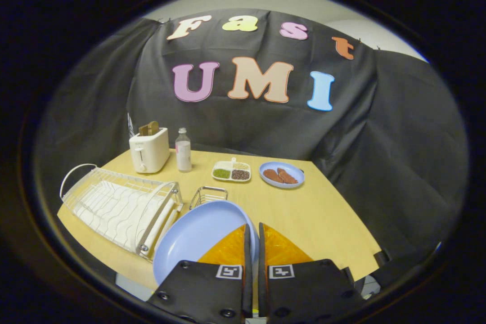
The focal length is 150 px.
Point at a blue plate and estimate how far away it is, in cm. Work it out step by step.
Location: (292, 170)
Endpoints: (259, 170), (304, 179)
Size in the image = √((304 - 259)² + (179 - 170)²) = 46 px
Real size ≈ 20.1 cm
Depth = focal length × real size / size in the image = 150 × 20.1 / 46 = 65.5 cm
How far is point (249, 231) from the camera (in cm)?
12.2
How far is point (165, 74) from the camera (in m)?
0.608
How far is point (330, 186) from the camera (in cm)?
59.2
